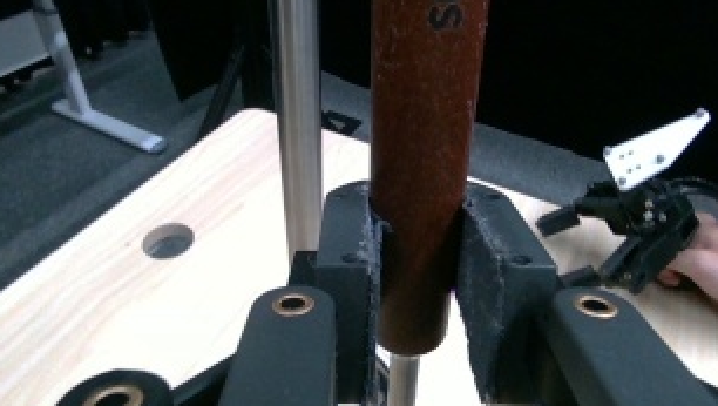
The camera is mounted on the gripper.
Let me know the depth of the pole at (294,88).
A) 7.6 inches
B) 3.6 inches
A)
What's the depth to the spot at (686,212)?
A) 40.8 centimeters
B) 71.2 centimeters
A)
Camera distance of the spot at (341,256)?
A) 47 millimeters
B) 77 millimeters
B)
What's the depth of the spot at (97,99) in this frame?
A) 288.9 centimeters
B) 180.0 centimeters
B)
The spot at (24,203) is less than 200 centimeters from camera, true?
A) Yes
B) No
A)
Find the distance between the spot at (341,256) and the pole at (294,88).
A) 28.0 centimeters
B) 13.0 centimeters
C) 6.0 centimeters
B)
